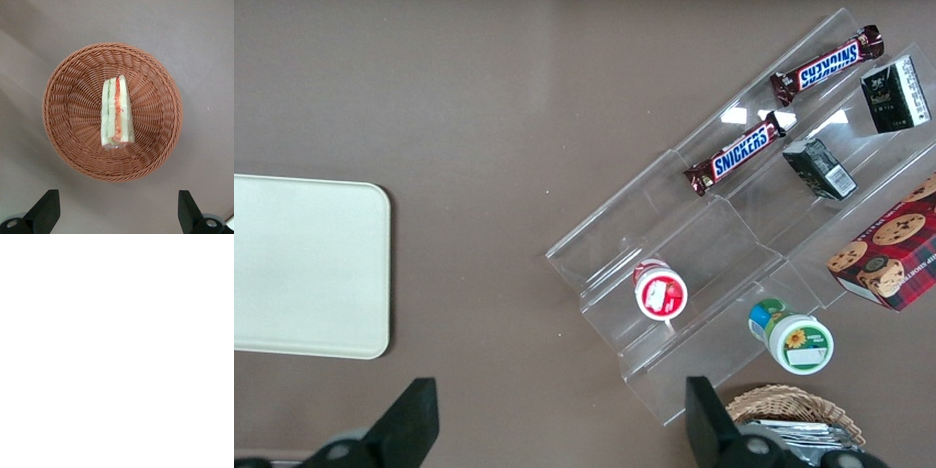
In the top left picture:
the basket at column 71, row 104 measured width ... 29 centimetres.
the sandwich at column 117, row 112 to the basket at column 71, row 104 straight line ... 15 centimetres.
